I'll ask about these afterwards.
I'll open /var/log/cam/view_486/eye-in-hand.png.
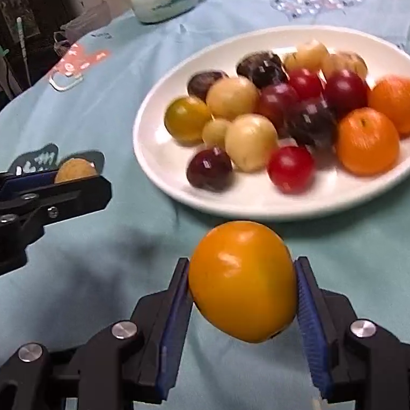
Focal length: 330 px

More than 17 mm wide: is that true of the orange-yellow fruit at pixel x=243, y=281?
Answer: yes
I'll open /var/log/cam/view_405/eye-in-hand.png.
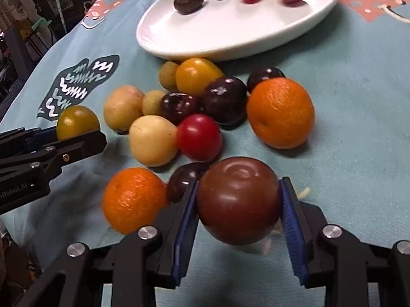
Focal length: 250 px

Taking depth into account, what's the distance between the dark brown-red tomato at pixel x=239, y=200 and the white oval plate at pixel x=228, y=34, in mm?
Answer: 210 mm
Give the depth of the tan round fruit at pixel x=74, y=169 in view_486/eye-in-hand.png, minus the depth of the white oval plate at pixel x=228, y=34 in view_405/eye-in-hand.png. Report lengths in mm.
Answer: -101 mm
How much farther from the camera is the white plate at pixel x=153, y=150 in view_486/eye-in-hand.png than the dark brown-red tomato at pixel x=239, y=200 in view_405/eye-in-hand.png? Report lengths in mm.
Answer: 166 mm
